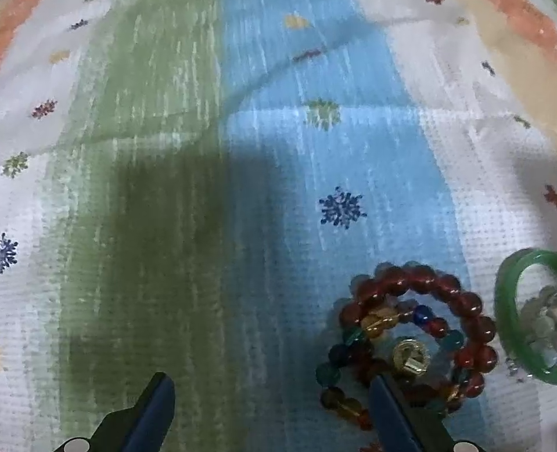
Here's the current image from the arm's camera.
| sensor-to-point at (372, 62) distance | 217 mm. |
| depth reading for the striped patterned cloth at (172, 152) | 184 mm. |
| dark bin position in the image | Dark bin not visible. |
